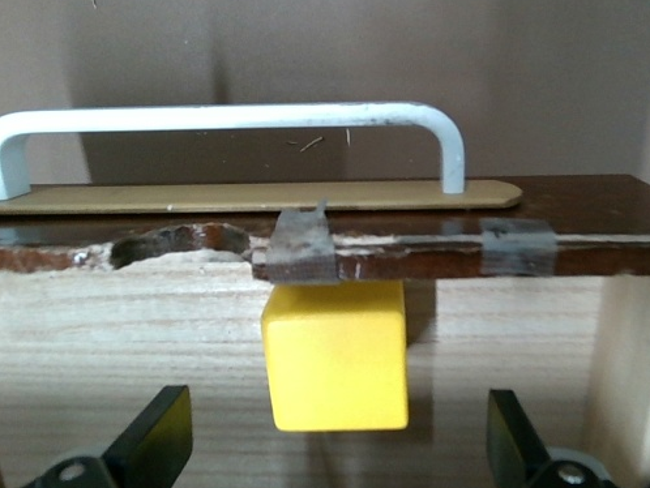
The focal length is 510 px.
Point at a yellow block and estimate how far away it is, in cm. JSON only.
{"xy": [336, 338], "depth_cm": 17.5}
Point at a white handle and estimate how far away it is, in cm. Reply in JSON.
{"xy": [4, 170], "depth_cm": 17.5}
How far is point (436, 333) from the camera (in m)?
0.227
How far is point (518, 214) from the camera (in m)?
0.157
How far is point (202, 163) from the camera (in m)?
0.329
